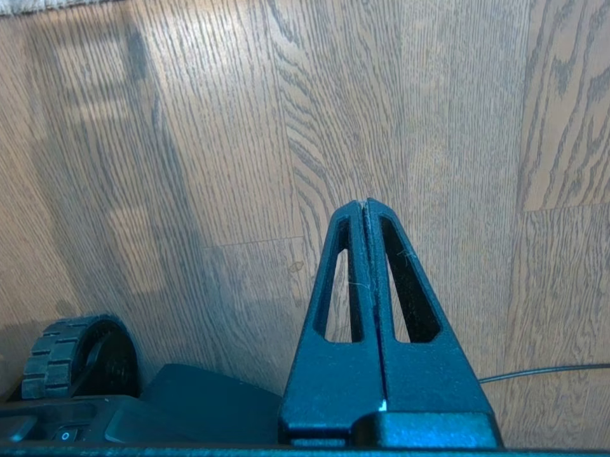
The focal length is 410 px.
[request] From this vantage point, how far off is point (573, 388), in mm?
[reply] 559
[request] Can you tell how far point (60, 249) is from the camera, in mm?
[reply] 524
[request] which is deeper point (0, 53) or point (550, 406)
[reply] point (550, 406)
[request] Distance between point (550, 406) and point (542, 145) please
Report lengths in mm.
[reply] 395
[request] Tell me the distance from the camera to point (557, 217). Report lengths in mm.
[reply] 458
